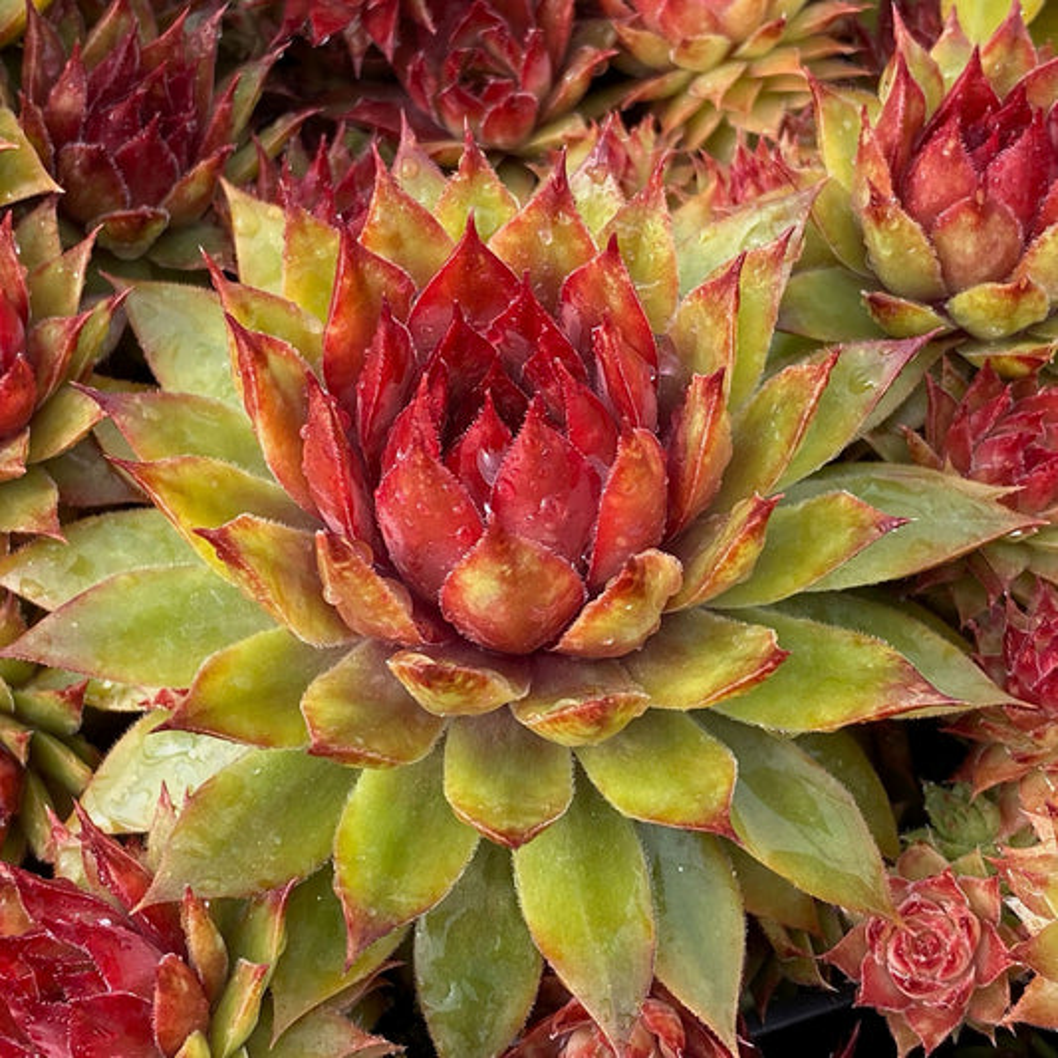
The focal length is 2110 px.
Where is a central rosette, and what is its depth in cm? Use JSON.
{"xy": [505, 465], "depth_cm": 21.3}
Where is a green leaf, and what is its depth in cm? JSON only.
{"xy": [143, 626], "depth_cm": 23.1}
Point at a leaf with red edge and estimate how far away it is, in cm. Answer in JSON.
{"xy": [397, 850], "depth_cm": 22.1}
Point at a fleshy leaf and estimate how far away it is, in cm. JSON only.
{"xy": [592, 910], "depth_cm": 22.3}
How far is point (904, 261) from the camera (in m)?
0.26
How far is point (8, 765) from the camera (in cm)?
26.0
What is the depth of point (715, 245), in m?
0.25
